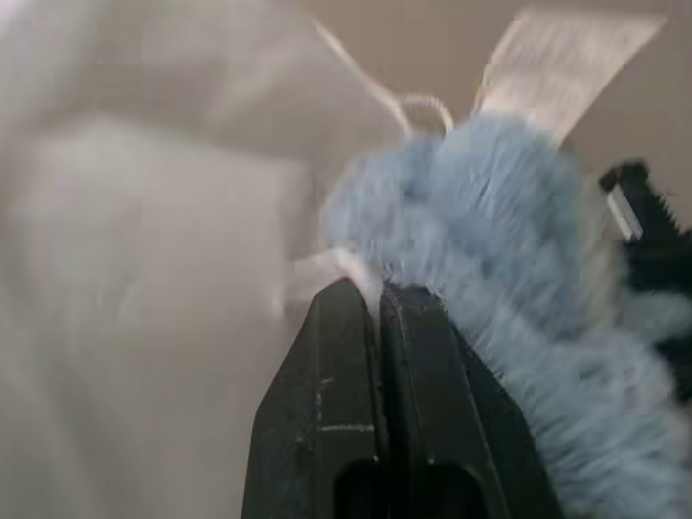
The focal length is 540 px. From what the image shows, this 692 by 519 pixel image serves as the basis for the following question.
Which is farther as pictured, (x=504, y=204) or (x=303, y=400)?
(x=504, y=204)

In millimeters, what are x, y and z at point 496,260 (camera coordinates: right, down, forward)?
(27, 0, 100)

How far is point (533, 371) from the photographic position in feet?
0.279

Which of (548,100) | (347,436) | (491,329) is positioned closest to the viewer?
(347,436)

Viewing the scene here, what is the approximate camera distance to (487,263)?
100 millimetres

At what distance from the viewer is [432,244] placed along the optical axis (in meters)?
0.096

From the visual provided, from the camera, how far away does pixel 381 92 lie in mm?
200

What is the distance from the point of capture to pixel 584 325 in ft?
0.327

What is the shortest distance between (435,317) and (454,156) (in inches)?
1.59

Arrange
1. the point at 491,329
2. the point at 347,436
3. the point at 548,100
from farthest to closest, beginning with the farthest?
the point at 548,100
the point at 491,329
the point at 347,436

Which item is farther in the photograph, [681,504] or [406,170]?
[406,170]

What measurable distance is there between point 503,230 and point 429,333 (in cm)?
3.5

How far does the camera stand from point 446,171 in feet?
0.351

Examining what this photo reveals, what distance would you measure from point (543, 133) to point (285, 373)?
7.7 cm

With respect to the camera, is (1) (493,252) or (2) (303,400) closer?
(2) (303,400)

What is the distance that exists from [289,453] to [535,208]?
0.069 m

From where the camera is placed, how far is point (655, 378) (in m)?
0.090

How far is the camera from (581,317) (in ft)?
0.329

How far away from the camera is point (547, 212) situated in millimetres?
106

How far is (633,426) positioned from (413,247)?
0.141 ft

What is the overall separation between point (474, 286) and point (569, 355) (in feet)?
0.061

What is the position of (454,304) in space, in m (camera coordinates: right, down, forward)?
(0.018, 0.007, 0.090)

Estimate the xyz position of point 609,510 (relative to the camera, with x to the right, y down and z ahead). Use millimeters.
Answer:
(36, 35, 76)
